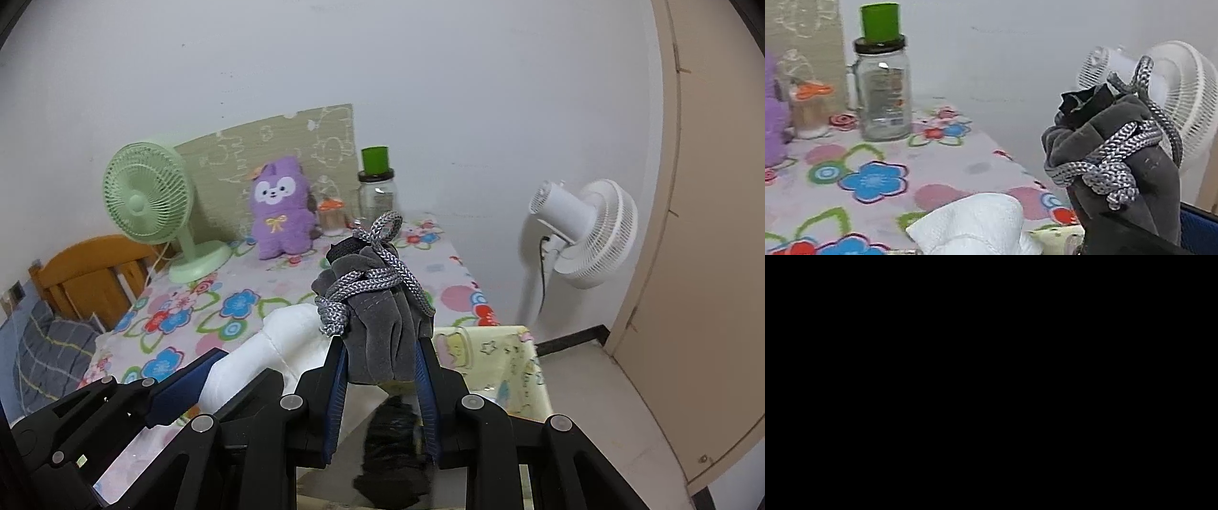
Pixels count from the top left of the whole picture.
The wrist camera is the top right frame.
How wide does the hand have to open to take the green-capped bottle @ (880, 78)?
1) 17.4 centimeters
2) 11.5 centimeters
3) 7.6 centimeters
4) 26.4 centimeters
3
